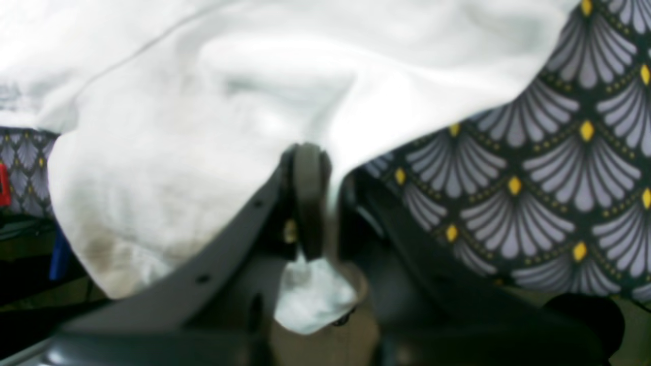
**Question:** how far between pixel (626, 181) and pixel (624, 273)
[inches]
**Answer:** 1.2

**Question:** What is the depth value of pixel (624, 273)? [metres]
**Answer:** 0.089

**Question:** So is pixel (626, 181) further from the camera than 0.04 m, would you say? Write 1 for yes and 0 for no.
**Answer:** 1

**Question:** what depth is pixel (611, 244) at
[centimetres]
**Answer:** 8.9

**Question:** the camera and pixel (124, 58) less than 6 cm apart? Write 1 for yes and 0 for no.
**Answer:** 0

